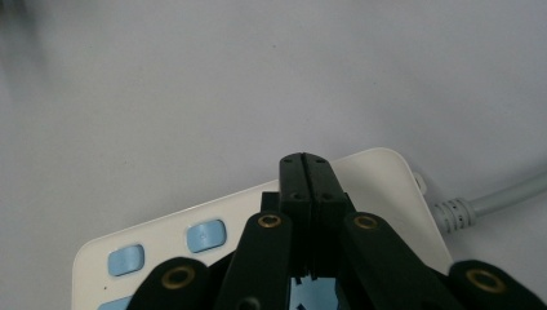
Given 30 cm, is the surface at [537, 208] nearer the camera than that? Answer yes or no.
Yes.

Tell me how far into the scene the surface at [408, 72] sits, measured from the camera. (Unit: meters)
0.156 m.

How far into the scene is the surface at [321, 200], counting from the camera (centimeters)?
7.2 cm.

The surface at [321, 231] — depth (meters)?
0.073 m.

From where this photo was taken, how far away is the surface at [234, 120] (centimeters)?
17.6 cm.

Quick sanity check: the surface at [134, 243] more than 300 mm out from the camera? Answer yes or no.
No.

